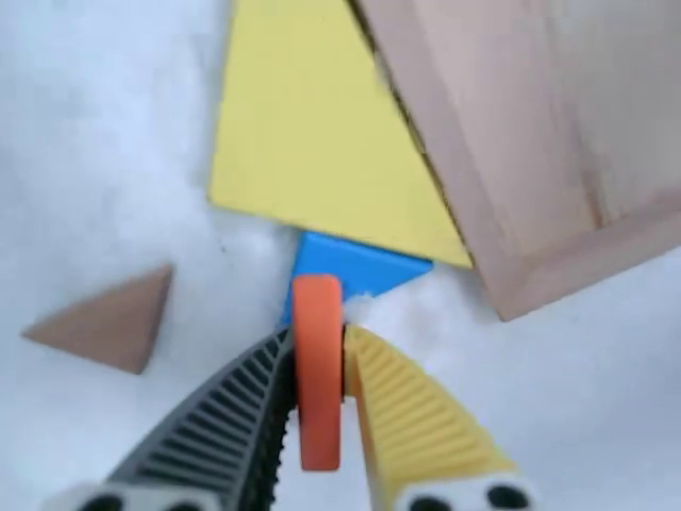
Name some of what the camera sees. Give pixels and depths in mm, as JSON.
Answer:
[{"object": "square wooden tray", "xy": [468, 203], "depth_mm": 117}, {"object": "yellow triangle", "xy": [310, 139], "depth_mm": 110}, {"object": "brown triangle", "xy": [108, 320], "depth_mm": 130}]

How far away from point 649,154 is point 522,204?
0.108ft

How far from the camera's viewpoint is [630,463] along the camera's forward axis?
0.158 m

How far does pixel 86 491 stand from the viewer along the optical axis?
0.072 metres

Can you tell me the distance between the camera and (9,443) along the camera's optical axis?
0.157 m

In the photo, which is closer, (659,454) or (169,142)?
(169,142)

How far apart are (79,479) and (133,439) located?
0.091ft

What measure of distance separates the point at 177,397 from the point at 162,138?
0.079 metres

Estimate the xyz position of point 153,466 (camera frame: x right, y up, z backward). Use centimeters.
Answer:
(-3.0, -3.4, -7.9)

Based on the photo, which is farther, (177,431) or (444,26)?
(444,26)

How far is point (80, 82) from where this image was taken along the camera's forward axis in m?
0.114

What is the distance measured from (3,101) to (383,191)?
94 mm

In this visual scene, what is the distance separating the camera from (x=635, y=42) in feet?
0.362

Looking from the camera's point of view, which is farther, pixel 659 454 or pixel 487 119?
pixel 659 454

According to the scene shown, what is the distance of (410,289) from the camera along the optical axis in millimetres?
135

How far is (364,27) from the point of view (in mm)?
103

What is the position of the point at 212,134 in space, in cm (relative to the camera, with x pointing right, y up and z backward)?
(-3.2, 3.0, -11.9)

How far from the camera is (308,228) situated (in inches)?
4.67
